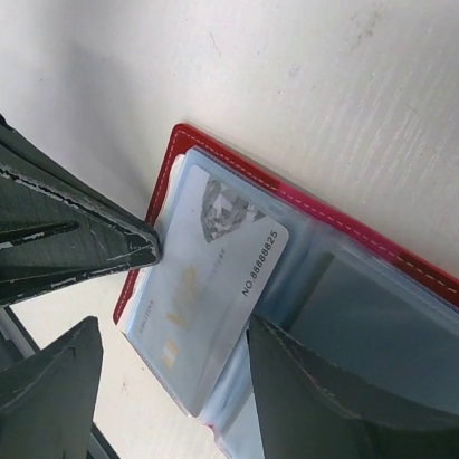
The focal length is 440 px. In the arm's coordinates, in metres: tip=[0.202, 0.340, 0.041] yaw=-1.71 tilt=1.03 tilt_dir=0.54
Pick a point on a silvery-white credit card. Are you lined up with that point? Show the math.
Silvery-white credit card: at (225, 246)
Where the gripper would land, going straight down: (220, 314)
Gap right in the image ≈ 0.001 m
Gap up in the image ≈ 0.026 m
Image right, in the arm's axes = (cos(yaw), sin(yaw)) = (cos(-1.71), sin(-1.71)) = (-0.139, -0.990)
Image up, in the arm's axes = (-sin(yaw), cos(yaw)) = (0.990, -0.139)
Move = gap right * image right + gap up * image up = 0.001 * (-0.139, -0.990) + 0.026 * (0.990, -0.139) = (0.026, -0.005) m
Target = tip + move = (0.202, 0.340) + (0.026, -0.005) = (0.228, 0.335) m
Length of the move = sqrt(0.026^2 + (-0.005)^2) = 0.026 m
Lined up (within 0.02 m)? 0.026 >= 0.02, so no
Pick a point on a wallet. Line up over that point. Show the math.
Wallet: at (381, 313)
Where the gripper would land, going straight down: (220, 314)
Gap right in the image ≈ 0.058 m
Gap up in the image ≈ 0.010 m
Image right, in the arm's axes = (cos(yaw), sin(yaw)) = (cos(-1.71), sin(-1.71)) = (-0.139, -0.990)
Image up, in the arm's axes = (-sin(yaw), cos(yaw)) = (0.990, -0.139)
Move = gap right * image right + gap up * image up = 0.058 * (-0.139, -0.990) + 0.010 * (0.990, -0.139) = (0.002, -0.059) m
Target = tip + move = (0.202, 0.340) + (0.002, -0.059) = (0.204, 0.281) m
Length of the move = sqrt(0.002^2 + (-0.059)^2) = 0.059 m
Lined up before moving (within 0.02 m)? 0.059 >= 0.02, so no
